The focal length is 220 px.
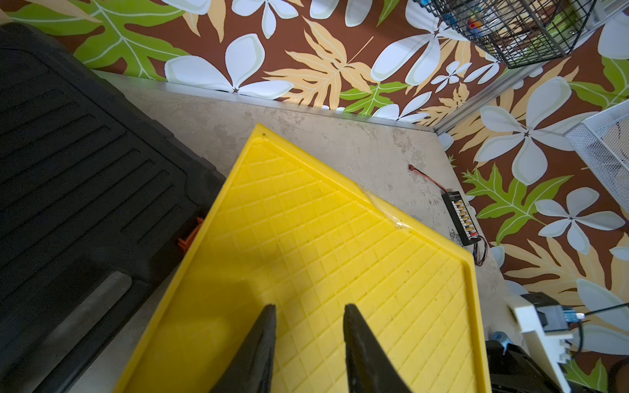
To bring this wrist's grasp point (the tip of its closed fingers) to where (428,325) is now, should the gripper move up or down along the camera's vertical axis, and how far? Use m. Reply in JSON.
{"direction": "down", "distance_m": 0.038}

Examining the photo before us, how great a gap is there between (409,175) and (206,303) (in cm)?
58.5

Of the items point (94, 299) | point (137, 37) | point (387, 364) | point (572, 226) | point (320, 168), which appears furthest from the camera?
point (572, 226)

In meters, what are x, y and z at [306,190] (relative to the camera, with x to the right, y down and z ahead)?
(-0.005, -0.002, 0.159)

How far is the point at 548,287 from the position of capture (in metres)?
0.607

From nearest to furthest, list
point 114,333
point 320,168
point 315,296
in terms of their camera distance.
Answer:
1. point 315,296
2. point 320,168
3. point 114,333

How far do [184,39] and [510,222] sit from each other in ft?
3.005

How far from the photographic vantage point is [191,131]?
0.346 meters

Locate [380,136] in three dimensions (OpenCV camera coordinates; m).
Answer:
(0.182, -0.143, 0.594)

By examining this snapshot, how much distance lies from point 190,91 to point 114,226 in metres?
0.270

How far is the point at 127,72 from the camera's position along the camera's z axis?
349mm

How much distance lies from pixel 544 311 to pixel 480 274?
1.282 ft

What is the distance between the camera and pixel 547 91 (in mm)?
587

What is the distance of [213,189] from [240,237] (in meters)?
0.145

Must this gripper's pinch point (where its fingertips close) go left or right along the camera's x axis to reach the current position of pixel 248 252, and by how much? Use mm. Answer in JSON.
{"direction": "left", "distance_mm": 37}

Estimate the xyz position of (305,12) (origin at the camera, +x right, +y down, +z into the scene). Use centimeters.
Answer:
(-1.2, -26.2, 34.1)

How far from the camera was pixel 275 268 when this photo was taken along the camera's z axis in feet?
0.420

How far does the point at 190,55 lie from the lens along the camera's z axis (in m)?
0.352

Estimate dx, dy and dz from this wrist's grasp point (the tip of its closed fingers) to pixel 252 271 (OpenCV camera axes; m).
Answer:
(-0.034, -0.010, 0.026)

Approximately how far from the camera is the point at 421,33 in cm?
43.2

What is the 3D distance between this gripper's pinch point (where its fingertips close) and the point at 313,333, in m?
0.031

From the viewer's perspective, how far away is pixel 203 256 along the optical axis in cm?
11.4

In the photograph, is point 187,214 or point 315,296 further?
point 187,214

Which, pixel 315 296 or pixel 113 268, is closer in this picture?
pixel 315 296

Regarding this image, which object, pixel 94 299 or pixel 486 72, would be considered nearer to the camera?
pixel 94 299

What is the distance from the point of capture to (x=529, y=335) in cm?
25.8

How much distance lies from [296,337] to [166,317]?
0.202 ft
